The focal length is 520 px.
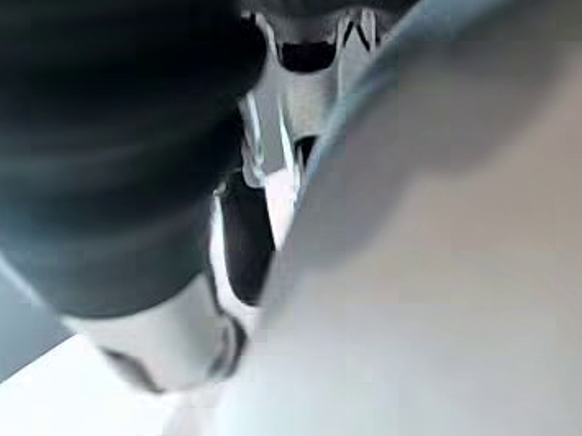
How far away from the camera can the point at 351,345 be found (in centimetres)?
8.2

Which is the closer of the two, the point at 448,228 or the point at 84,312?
the point at 448,228

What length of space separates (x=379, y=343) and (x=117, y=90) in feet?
0.163

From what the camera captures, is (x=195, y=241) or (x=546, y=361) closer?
(x=546, y=361)

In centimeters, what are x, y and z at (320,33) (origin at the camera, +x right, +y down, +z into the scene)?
(0.6, -3.6, 10.4)

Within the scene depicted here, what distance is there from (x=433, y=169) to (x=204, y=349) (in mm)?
58

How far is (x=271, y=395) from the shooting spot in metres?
0.098

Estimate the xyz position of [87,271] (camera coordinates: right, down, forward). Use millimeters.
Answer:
(-28, 7, 72)

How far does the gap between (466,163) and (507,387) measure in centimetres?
2.6

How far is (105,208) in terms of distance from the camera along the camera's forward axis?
0.065 meters

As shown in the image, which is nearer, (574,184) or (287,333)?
(574,184)

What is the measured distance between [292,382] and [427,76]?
57 millimetres

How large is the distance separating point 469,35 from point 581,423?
0.045 meters

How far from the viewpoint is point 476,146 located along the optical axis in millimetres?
60

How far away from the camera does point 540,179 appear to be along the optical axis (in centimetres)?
5.5

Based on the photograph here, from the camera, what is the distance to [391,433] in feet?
0.279

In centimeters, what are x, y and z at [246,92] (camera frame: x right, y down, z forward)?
(-0.5, -1.5, 6.6)

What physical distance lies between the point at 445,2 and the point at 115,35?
0.130 ft

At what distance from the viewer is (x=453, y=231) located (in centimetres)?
6.0

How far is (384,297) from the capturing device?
0.065 meters

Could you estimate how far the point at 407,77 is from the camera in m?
0.070
